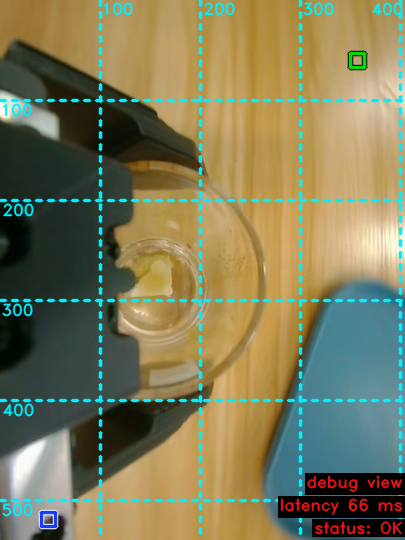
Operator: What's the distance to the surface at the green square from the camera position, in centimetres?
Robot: 19.0
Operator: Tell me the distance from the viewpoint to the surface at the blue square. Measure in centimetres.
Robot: 4.5
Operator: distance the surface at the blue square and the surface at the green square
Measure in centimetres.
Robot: 30.5
